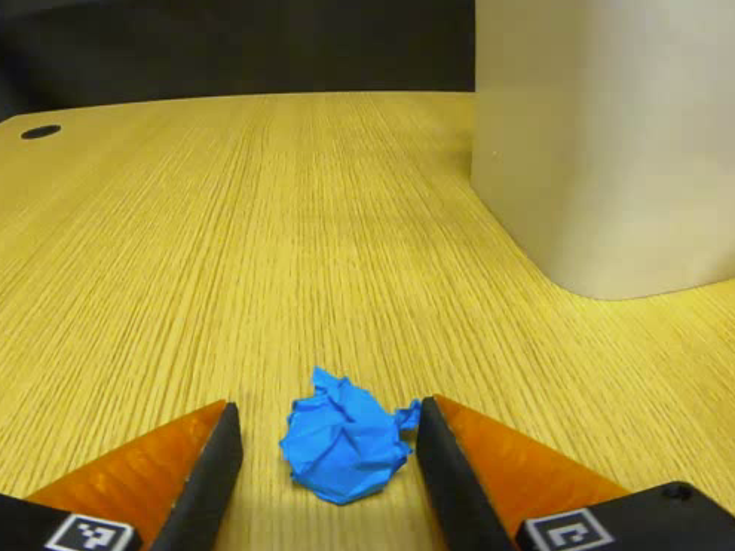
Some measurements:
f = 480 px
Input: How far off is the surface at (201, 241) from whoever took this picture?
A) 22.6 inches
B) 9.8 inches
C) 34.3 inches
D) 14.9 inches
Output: B)
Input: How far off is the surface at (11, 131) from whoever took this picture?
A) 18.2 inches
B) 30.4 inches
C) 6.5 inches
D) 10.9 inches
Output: A)
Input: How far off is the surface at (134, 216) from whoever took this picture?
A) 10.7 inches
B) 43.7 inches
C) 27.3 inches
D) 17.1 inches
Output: A)
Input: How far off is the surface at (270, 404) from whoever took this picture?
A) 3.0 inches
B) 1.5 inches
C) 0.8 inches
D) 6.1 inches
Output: D)
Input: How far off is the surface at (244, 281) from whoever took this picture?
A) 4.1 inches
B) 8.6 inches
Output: B)
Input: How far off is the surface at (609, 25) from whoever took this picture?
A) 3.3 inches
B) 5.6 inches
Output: B)
